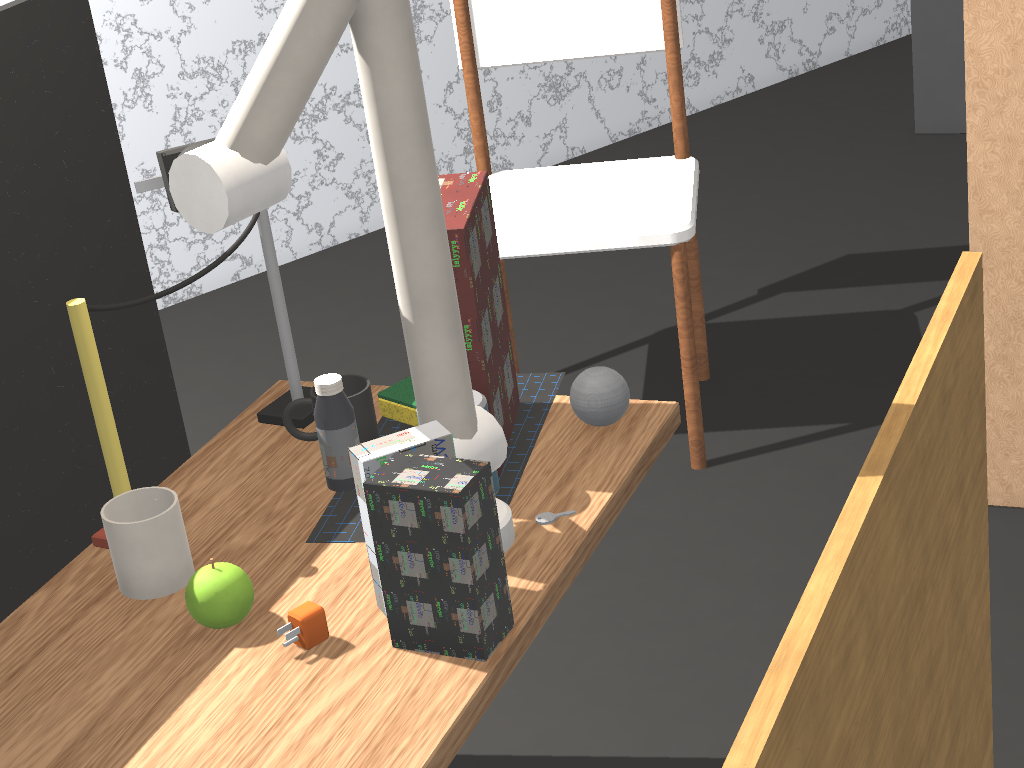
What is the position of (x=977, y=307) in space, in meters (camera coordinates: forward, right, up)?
(1.839, 0.478, 0.079)

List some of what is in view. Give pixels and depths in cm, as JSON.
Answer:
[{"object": "mug", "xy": [148, 542], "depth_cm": 176.7}, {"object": "ball", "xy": [599, 396], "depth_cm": 197.9}]

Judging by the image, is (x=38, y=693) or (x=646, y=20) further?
(x=646, y=20)

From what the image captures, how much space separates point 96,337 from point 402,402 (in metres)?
0.403

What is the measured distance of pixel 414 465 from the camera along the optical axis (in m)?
1.599

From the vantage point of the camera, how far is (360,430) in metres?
2.015

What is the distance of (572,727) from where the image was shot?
2.546 meters

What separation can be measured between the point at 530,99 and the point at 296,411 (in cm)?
286.9

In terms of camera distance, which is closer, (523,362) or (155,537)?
(155,537)

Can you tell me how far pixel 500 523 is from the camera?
5.806ft

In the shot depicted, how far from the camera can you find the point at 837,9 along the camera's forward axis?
552.2 cm

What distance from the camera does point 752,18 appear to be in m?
5.307

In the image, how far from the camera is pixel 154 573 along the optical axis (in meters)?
1.781

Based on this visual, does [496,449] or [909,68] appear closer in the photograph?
[496,449]

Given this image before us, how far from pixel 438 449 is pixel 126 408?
732mm

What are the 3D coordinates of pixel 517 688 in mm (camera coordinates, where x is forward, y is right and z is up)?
(2653, 8, -451)

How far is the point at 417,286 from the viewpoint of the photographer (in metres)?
1.665

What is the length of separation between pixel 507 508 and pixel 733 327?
80.75 inches
